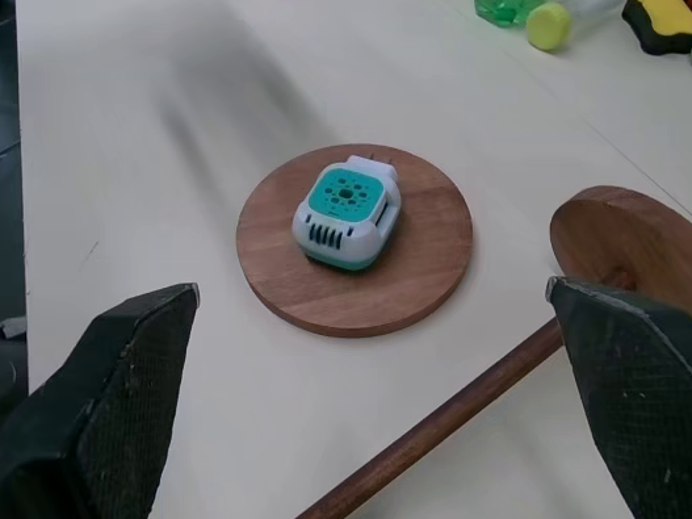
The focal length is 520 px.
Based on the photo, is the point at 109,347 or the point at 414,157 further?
the point at 414,157

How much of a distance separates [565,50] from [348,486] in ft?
1.301

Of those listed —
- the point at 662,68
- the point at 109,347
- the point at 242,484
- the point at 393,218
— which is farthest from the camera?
the point at 662,68

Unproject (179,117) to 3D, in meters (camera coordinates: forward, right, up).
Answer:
(0.402, -0.132, 0.112)

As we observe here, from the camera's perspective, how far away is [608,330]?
8.4 cm

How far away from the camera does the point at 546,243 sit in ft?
1.044

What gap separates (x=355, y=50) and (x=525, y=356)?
1.046ft

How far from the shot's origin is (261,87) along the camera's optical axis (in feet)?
1.383

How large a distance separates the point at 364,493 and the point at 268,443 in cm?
6.0

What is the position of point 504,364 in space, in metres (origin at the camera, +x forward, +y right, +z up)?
(0.236, 0.071, -0.047)

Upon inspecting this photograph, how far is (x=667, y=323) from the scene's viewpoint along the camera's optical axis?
7.4cm

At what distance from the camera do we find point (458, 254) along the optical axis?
0.305 metres

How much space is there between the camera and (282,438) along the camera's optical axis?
255 millimetres

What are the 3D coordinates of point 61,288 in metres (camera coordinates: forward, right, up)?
(0.312, -0.176, -0.018)

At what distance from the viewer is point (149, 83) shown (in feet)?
1.414

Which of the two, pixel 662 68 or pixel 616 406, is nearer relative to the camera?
pixel 616 406

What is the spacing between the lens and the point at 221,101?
1.350ft

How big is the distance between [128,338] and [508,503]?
214mm

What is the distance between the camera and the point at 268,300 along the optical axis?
0.958 ft

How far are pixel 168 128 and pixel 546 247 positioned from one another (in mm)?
286

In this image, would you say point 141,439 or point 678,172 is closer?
point 141,439

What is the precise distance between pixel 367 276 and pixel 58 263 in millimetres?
197

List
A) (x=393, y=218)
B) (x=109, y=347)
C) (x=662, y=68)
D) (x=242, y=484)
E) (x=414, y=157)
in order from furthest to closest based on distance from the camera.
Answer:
(x=662, y=68), (x=414, y=157), (x=393, y=218), (x=242, y=484), (x=109, y=347)
